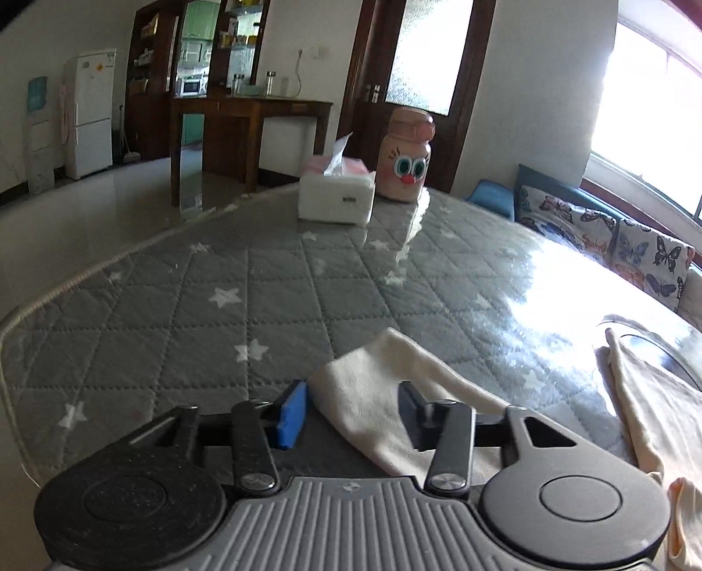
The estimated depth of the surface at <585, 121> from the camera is 1326 millimeters.
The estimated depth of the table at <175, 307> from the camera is 213 millimeters.
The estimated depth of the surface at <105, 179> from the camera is 2447 millimeters.
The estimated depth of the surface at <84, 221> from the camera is 1707 millimeters.
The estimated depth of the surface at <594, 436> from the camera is 174 millimeters.
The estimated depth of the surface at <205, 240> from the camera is 296 millimeters.
